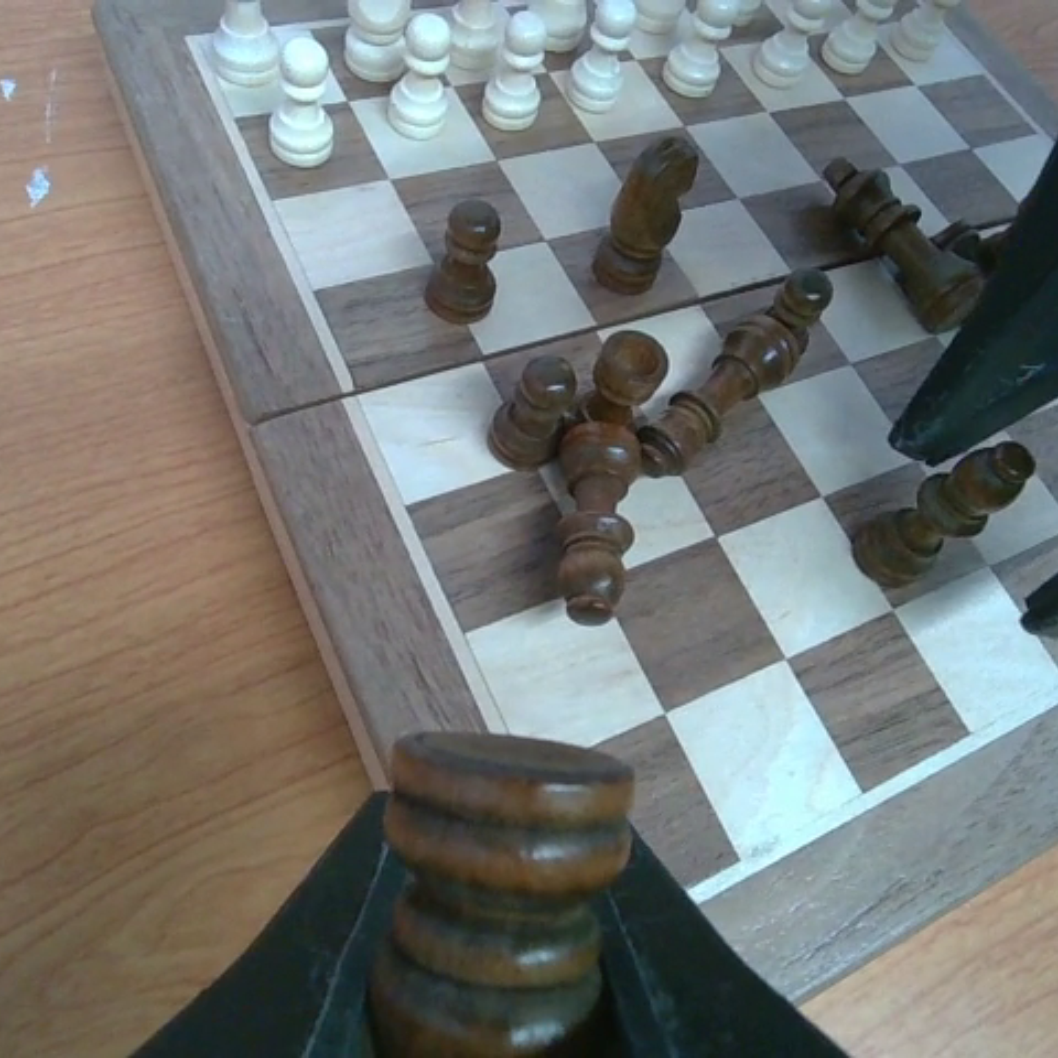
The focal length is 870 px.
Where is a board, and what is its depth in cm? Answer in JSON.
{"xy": [794, 706], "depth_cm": 17.5}
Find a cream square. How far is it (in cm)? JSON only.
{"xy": [770, 770], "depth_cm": 16.9}
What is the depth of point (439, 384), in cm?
19.3
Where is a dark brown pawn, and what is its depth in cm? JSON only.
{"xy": [898, 545], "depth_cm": 18.3}
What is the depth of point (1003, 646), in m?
0.191
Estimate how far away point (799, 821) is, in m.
0.165
